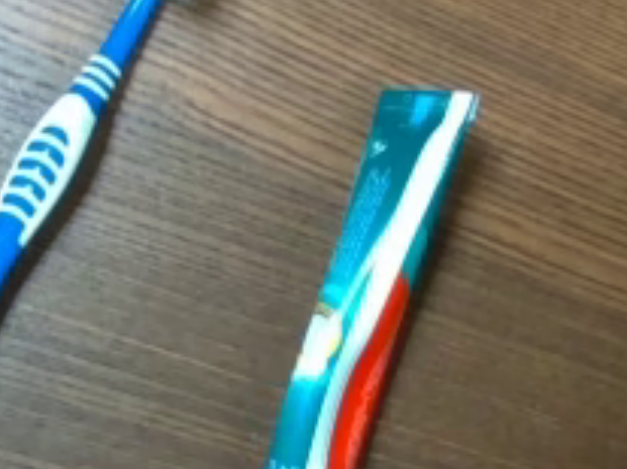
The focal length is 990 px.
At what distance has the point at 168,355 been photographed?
25.5 cm

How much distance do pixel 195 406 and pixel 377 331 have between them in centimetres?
5.2

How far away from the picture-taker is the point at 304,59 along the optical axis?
264 mm

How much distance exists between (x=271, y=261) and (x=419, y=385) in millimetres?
50

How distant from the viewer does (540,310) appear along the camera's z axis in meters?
0.259

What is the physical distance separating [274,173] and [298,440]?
0.230ft

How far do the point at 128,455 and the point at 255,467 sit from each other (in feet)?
0.104

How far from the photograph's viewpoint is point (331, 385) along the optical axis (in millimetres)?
234

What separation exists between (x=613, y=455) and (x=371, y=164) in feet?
0.334

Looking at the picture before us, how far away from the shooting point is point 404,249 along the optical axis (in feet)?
0.778

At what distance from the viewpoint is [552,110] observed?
0.871 ft

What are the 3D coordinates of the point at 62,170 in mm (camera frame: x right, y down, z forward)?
(-59, -15, 247)

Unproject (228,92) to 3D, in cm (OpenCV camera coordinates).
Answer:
(-2.1, -3.6, 26.3)

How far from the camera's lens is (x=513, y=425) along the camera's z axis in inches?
10.08

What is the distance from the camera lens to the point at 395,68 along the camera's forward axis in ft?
0.870

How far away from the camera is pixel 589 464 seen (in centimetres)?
25.5

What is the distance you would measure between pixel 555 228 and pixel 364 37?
72mm

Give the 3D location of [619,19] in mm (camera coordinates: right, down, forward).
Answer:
(85, -60, 269)
